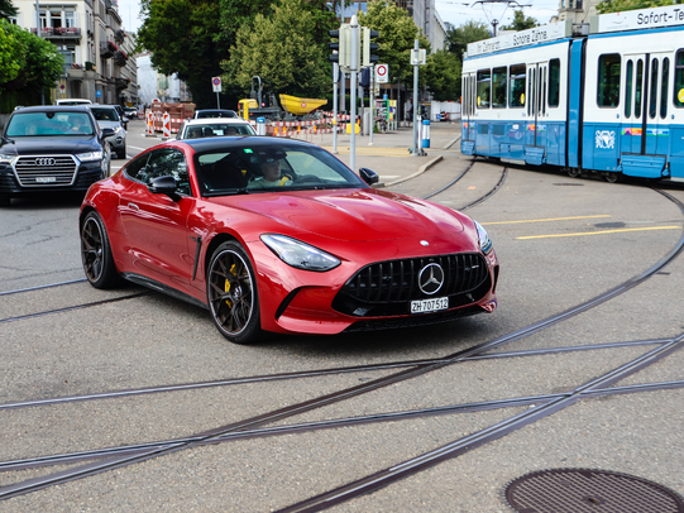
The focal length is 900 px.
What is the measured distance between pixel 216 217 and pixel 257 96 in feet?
166

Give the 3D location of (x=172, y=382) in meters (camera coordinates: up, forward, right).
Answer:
(-0.72, 5.14, -0.97)

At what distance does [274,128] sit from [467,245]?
36.5 meters

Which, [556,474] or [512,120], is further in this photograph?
[512,120]

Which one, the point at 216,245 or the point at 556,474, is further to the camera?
the point at 216,245

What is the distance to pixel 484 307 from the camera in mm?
6012

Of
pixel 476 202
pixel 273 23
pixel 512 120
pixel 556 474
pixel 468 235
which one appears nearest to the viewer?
pixel 556 474

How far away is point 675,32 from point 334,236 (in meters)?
13.6

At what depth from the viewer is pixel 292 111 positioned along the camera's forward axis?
193 feet

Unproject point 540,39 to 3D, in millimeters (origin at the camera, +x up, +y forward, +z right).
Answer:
(5122, 21445, 4688)

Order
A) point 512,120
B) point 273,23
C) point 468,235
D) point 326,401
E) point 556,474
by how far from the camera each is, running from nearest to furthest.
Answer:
point 556,474, point 326,401, point 468,235, point 512,120, point 273,23

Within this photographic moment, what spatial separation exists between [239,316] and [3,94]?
182 feet

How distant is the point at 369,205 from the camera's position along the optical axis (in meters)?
6.33

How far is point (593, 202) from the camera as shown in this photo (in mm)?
15306

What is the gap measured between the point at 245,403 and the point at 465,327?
2.19 m

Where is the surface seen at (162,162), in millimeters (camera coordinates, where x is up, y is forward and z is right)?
(767, 7346, -1463)

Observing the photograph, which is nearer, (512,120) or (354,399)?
(354,399)

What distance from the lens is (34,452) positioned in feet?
13.3

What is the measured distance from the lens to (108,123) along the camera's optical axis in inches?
1194

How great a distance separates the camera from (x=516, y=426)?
4329mm

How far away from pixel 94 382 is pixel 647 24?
50.5 ft

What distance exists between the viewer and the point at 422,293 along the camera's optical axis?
566 cm

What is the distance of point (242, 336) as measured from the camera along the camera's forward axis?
588 centimetres
